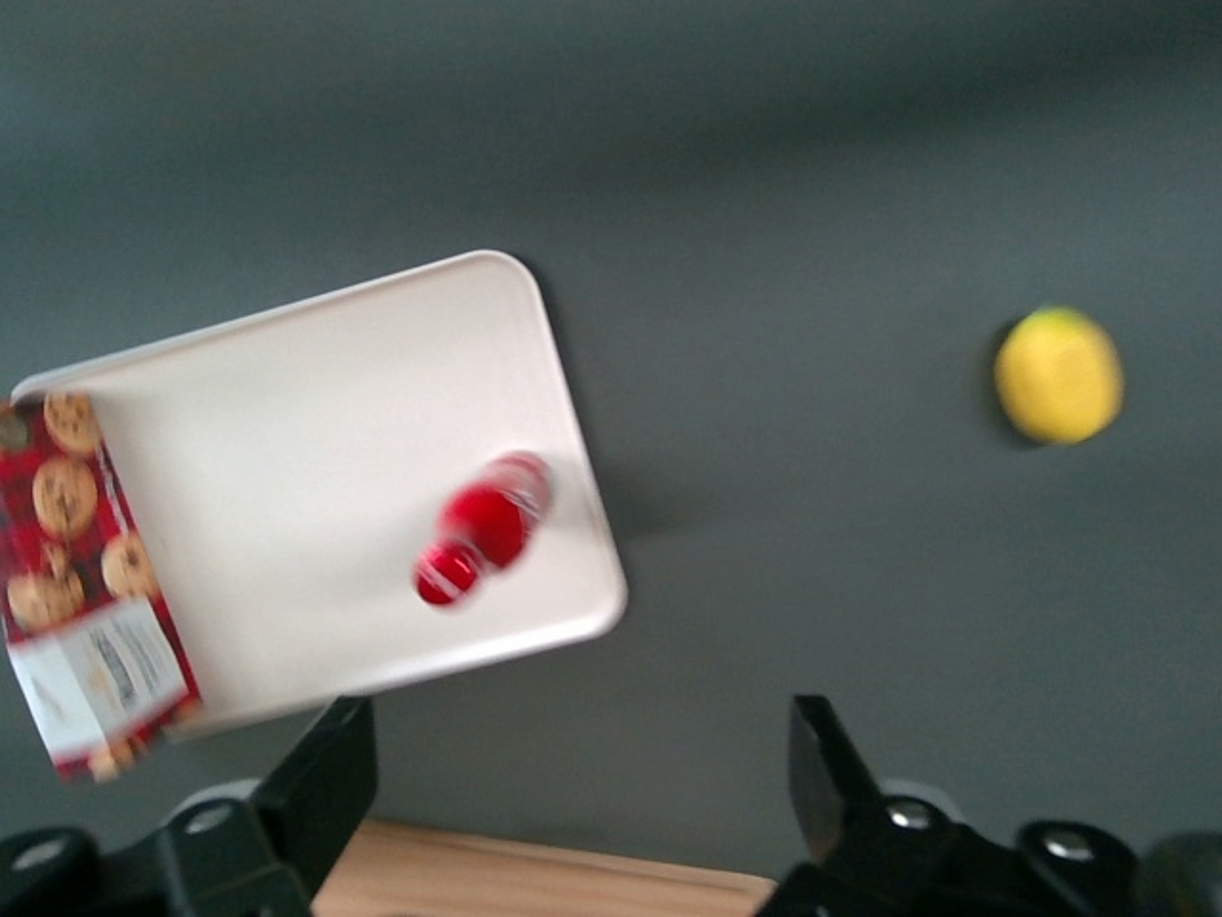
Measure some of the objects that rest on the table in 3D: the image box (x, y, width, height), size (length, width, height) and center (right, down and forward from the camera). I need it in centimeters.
1. yellow lemon: [995, 306, 128, 137], [8.1, 6.3, 4.2], [26.9, -5.1, 44.6] cm

